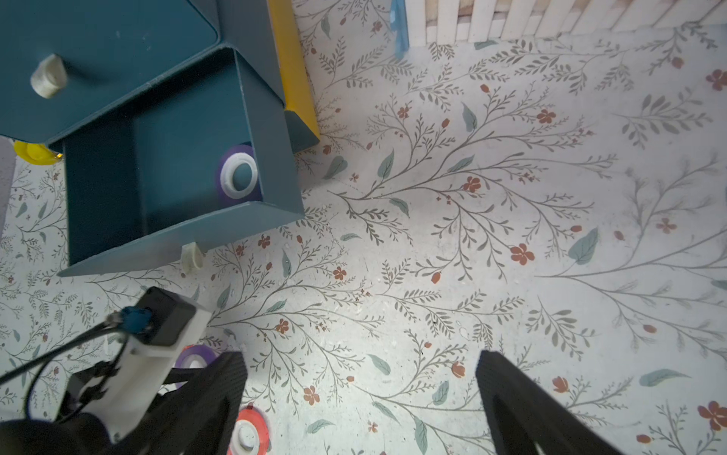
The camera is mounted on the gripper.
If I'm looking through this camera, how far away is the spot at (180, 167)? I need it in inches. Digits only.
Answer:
10.2
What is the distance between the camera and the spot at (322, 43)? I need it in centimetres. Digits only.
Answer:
33.3
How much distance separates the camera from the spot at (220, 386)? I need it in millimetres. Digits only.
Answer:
85
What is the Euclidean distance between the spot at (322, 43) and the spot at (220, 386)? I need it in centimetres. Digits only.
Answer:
36.6
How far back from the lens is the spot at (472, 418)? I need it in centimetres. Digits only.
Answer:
23.3
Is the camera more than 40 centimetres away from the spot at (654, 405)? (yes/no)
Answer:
No.
